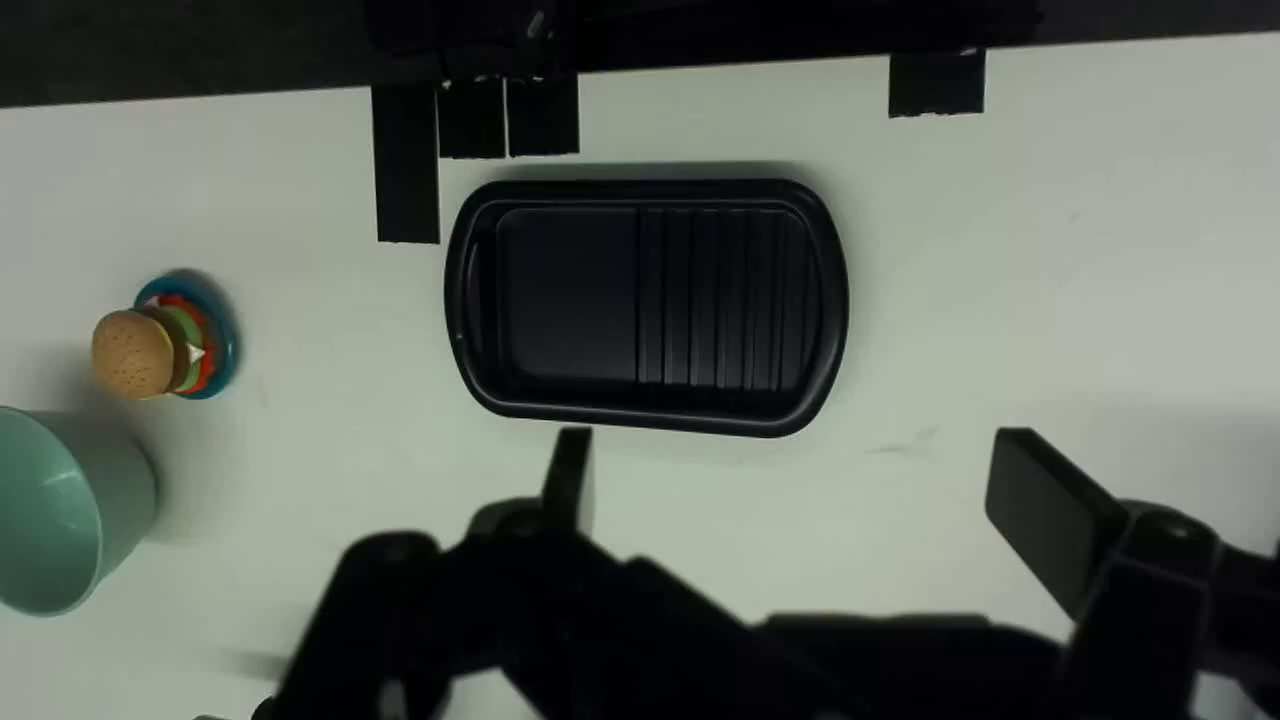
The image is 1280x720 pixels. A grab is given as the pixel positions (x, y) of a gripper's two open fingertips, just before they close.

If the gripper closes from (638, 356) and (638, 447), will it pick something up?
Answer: Yes

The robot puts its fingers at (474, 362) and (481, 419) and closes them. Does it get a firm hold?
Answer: No

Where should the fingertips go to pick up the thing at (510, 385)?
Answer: [[637, 372], [638, 432]]

